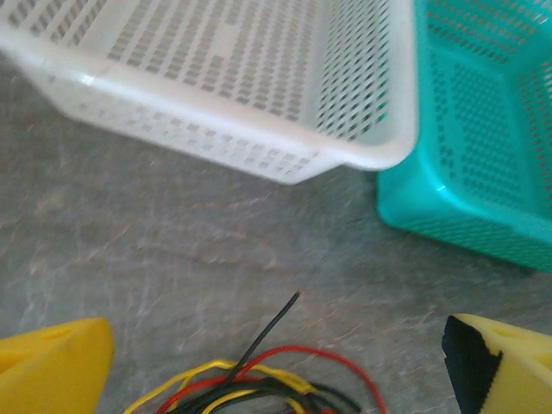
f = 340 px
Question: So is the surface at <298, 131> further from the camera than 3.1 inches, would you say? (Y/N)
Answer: Y

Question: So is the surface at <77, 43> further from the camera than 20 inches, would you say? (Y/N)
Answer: N

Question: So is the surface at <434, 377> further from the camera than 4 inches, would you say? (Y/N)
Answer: Y

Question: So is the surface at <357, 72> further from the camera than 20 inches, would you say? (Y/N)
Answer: N

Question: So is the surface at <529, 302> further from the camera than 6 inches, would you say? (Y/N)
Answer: Y

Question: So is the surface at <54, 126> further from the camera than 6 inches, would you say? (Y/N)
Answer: Y

